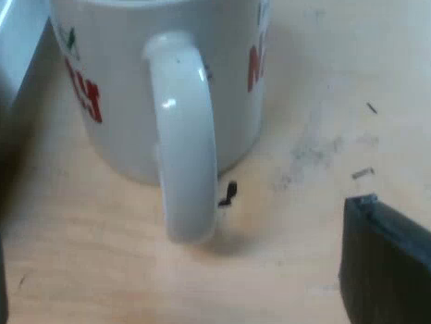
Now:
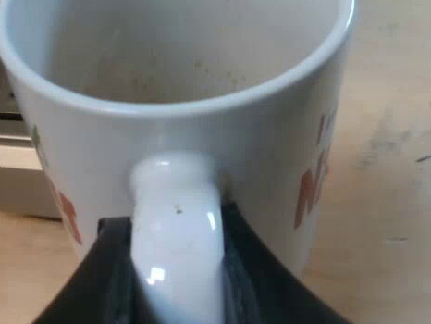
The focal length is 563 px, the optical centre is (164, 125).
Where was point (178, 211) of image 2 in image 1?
moved
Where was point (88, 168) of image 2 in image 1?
moved
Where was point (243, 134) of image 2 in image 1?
moved
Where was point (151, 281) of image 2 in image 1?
moved
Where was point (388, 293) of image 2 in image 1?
out of view
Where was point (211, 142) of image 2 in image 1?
moved
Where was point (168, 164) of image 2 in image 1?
moved
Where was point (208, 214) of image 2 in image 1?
moved
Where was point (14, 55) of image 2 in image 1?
moved
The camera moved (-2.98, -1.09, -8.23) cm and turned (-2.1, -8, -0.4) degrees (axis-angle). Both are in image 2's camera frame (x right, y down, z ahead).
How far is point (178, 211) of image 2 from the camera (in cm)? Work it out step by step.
In image 1: it moved, so can't triangulate
Depth ≈ 10.2 cm
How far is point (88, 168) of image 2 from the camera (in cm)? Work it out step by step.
In image 1: it moved, so can't triangulate
Depth ≈ 12.3 cm
